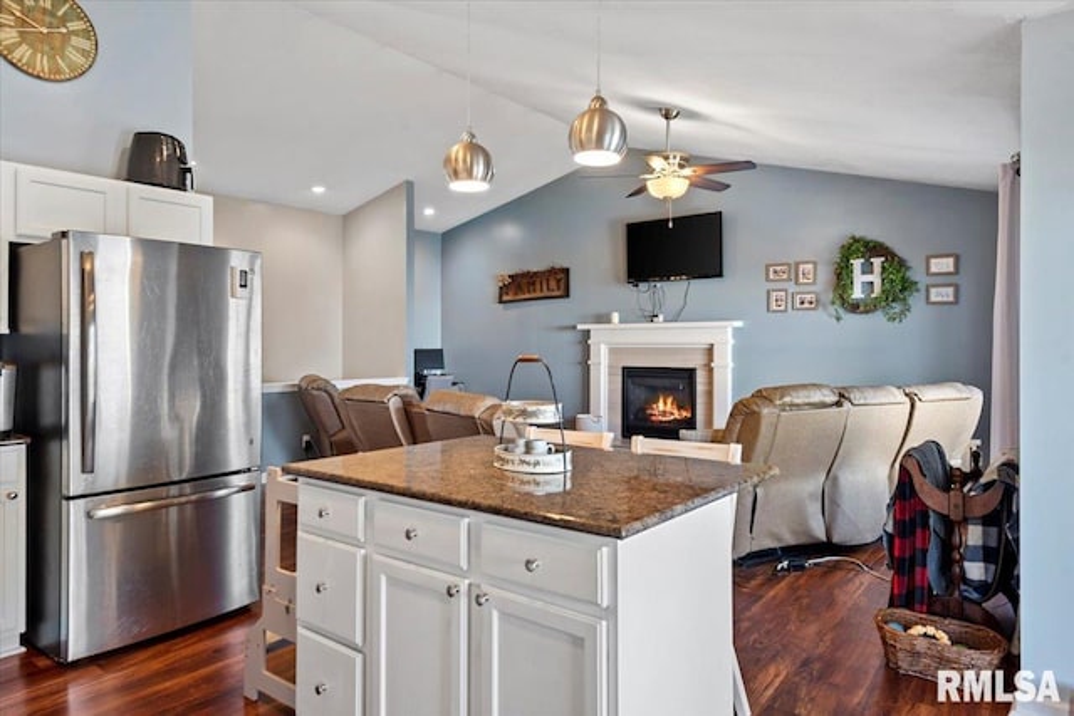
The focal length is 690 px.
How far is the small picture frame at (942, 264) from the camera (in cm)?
584.8
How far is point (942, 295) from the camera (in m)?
5.85
